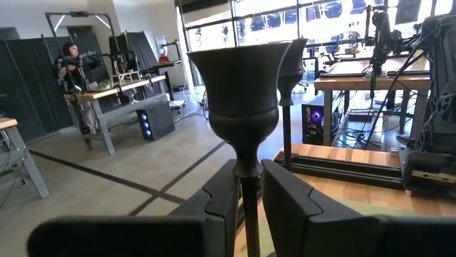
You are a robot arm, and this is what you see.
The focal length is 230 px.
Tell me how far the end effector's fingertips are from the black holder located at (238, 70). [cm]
5.2 centimetres
